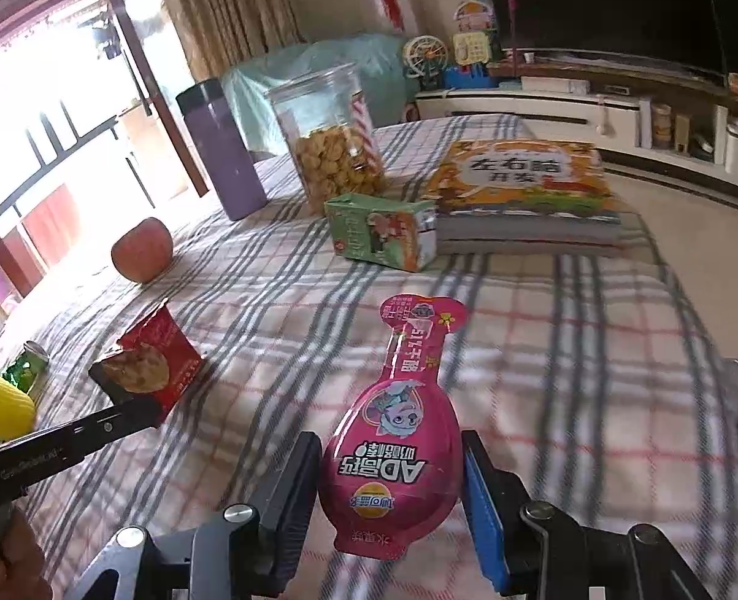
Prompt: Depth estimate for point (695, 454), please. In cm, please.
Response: ~10.1 centimeters

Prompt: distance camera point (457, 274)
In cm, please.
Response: ~24.9 centimeters

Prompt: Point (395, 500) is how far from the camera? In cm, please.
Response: ~8.9 centimeters

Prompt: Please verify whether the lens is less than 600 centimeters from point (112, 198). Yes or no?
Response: yes

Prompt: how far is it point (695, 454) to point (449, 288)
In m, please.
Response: ~0.170 meters

